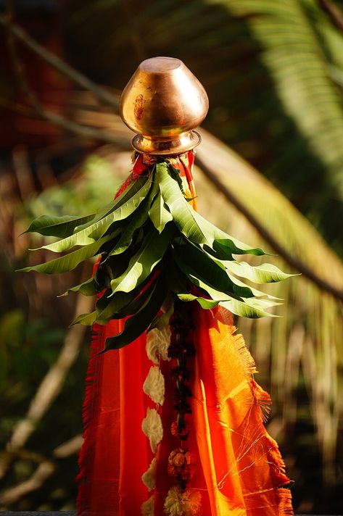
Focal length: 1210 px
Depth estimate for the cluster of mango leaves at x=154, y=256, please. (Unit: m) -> 1.45
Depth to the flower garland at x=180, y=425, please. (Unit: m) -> 1.54
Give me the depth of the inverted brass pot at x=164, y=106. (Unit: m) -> 1.44
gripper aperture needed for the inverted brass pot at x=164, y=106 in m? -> 0.11
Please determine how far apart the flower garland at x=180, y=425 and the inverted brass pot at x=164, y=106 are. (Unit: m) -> 0.41
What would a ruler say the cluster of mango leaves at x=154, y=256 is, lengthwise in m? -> 0.32
